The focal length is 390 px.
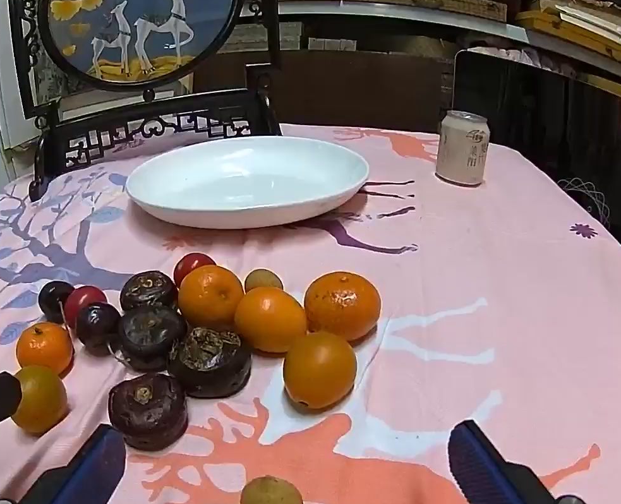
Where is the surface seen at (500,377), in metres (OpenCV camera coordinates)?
(0.109, 0.067, 0.194)

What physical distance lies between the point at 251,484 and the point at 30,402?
0.118 metres

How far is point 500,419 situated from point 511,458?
24mm

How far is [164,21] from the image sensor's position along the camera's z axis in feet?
1.559

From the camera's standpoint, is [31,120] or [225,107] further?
[31,120]

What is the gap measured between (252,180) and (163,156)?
0.391ft

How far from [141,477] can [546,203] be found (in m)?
0.502

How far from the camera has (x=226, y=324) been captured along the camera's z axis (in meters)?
0.216

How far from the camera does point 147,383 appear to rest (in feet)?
0.559

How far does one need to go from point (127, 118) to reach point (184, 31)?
15.8 centimetres

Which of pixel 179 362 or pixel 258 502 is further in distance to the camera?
pixel 179 362

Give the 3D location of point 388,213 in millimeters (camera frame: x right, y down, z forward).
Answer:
(76, -39, 375)

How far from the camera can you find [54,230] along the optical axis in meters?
0.357

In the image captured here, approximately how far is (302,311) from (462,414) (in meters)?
0.104

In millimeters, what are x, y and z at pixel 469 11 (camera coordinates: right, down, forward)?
(505, -788, 990)

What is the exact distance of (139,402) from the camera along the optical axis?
160 mm

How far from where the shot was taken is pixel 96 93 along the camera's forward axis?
123.8 centimetres

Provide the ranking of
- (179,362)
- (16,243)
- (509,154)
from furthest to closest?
(509,154) > (16,243) > (179,362)

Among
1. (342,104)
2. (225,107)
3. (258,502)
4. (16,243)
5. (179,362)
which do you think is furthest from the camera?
(342,104)

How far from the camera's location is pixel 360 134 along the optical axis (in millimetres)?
657

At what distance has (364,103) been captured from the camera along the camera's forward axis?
3.863ft

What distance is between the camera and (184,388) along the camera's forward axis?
0.179 m

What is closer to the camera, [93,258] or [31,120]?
[93,258]
